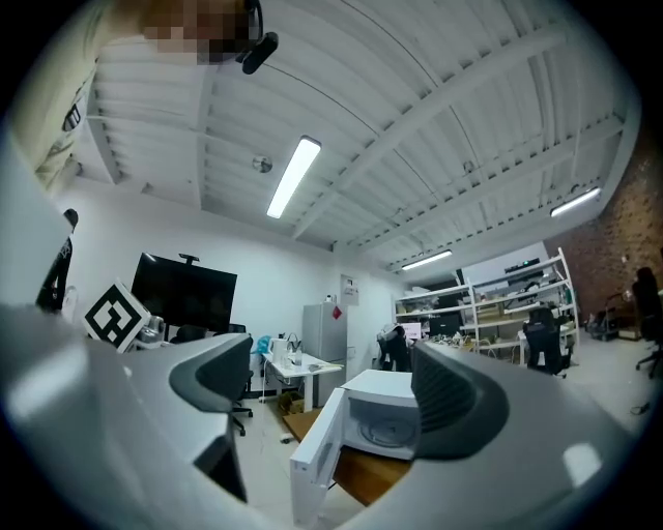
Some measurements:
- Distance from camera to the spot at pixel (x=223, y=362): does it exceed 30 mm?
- Yes.
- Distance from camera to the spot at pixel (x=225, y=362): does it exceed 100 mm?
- No.
